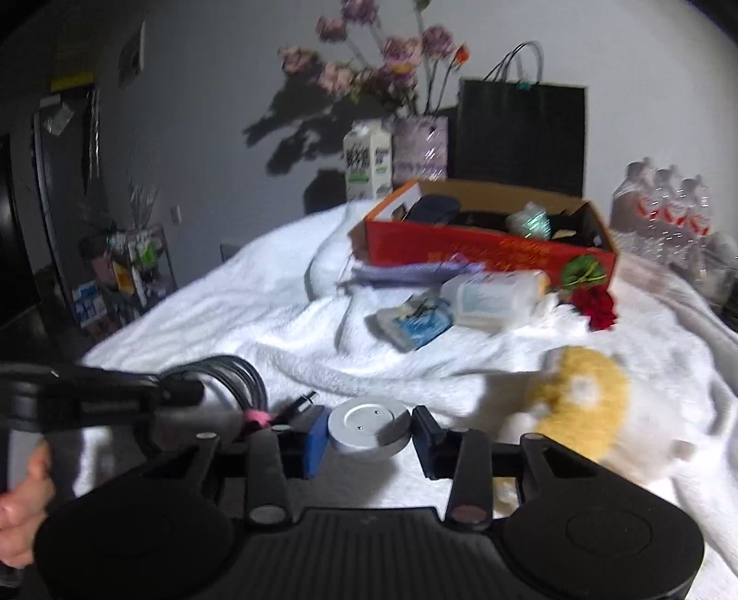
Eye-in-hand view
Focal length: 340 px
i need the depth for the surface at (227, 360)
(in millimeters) 209 mm
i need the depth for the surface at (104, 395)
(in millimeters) 108 mm
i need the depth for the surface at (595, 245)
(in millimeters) 402 mm
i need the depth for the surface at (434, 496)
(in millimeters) 172 mm
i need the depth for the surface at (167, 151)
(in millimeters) 1231 mm
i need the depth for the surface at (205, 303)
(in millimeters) 395 mm
